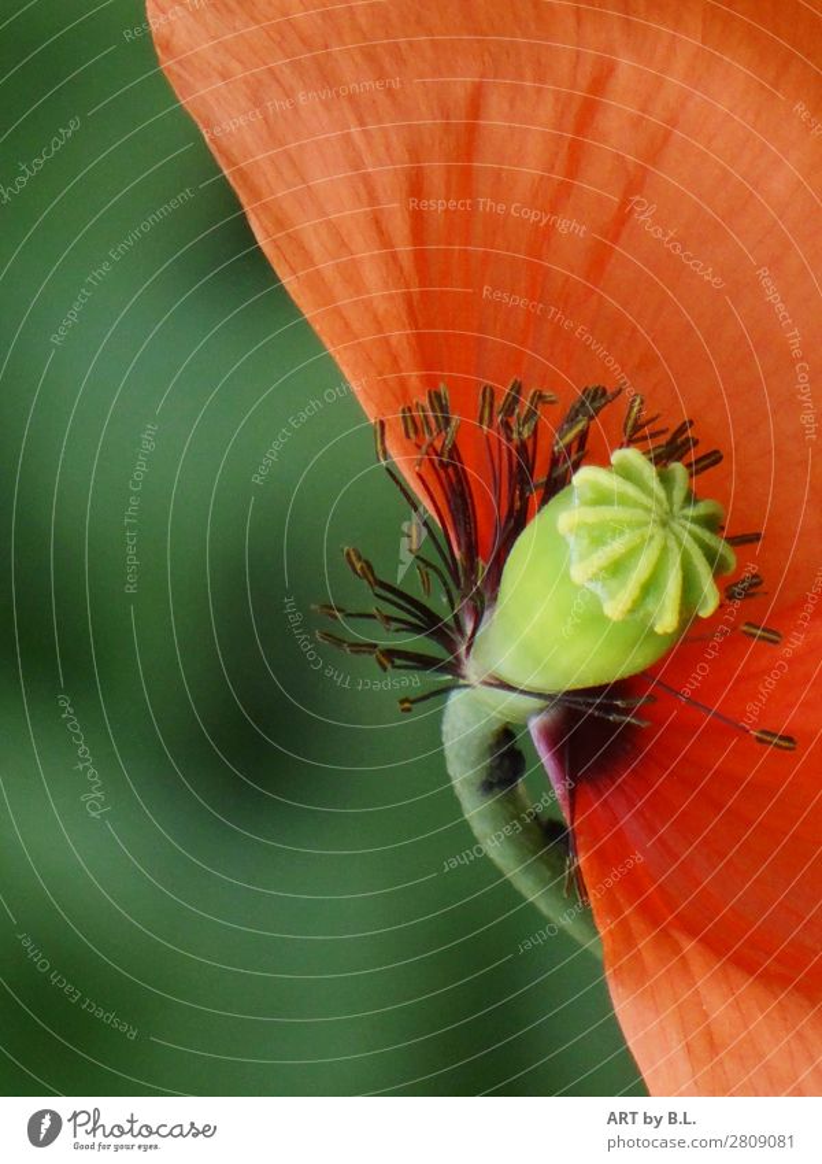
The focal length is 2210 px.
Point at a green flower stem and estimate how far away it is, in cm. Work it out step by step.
Location: (508, 810)
Opposite edges: (451, 695), (596, 953)
Apparent size = √((596 - 451)² + (953 - 695)²) = 296 px
Real size ≈ 1.6 cm
Distance = focal length × real size / apparent size = 2210 × 1.6 / 296 = 11.9 cm
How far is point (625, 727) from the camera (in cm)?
12.1
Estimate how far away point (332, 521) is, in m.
0.124
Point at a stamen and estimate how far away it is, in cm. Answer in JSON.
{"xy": [726, 719], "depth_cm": 12.2}
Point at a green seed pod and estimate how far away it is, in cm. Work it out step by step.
Location: (603, 577)
Opposite edges: (477, 676), (693, 495)
Apparent size = √((693 - 477)² + (676 - 495)²) = 282 px
Real size ≈ 1.5 cm
Distance = focal length × real size / apparent size = 2210 × 1.5 / 282 = 11.8 cm
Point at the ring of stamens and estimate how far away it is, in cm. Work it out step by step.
Location: (508, 520)
Opposite edges: (324, 614), (718, 450)
Apparent size = √((718 - 324)² + (614 - 450)²) = 427 px
Real size ≈ 2.3 cm
Distance = focal length × real size / apparent size = 2210 × 2.3 / 427 = 11.9 cm
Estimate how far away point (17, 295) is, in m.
0.122
